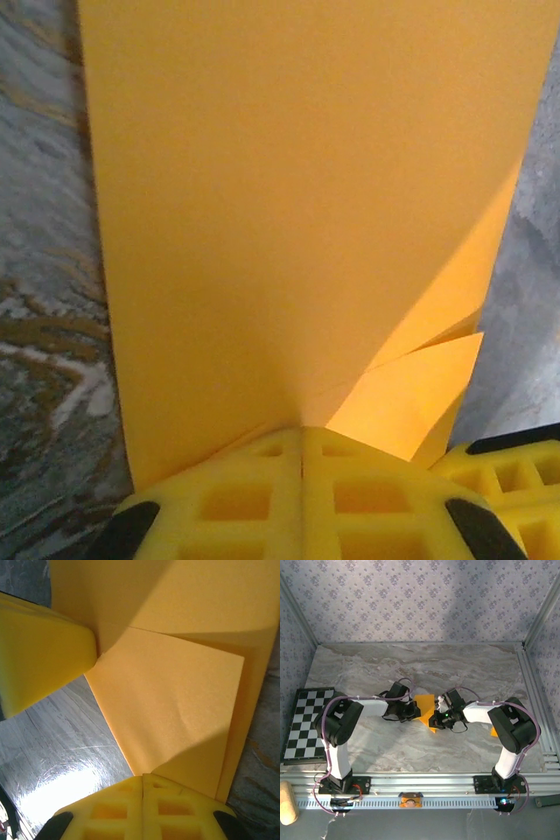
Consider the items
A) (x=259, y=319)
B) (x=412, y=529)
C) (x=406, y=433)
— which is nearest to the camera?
(x=412, y=529)

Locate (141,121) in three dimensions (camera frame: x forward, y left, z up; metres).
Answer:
(0.055, 0.017, 0.019)

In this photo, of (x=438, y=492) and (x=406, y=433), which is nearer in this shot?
(x=438, y=492)

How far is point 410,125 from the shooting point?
0.087 m

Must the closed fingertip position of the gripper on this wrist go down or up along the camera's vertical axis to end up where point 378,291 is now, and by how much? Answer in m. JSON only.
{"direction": "up", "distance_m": 0.033}

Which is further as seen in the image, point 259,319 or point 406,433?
point 406,433

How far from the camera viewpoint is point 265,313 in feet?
0.252

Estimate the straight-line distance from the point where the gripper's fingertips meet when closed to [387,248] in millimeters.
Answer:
46

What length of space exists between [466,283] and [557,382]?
0.141 metres

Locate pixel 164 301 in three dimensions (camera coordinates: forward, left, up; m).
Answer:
(0.065, 0.016, -0.003)

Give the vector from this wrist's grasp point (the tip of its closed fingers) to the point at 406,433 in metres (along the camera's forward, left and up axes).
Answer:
(0.029, -0.030, -0.006)

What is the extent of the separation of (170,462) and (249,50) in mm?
63

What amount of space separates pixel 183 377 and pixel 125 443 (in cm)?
1.2

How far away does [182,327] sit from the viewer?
0.068 meters

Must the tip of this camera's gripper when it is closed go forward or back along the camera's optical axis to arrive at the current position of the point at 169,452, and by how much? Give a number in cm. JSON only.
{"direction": "back", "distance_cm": 2.0}

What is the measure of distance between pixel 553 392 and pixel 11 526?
0.770 ft

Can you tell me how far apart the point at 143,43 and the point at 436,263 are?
80 millimetres

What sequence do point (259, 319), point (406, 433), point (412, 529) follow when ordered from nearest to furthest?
point (412, 529) → point (259, 319) → point (406, 433)

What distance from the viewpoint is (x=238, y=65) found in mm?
61

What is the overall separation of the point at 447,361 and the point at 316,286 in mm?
62

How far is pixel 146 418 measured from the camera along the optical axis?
0.068 meters

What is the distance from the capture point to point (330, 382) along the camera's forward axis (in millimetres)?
94

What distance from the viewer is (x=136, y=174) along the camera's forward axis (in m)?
0.057

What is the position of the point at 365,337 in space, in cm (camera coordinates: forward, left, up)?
(9.7, -1.8, -1.2)

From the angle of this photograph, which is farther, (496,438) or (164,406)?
(496,438)

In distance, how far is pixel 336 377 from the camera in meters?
0.095

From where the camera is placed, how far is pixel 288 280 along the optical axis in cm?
7.8
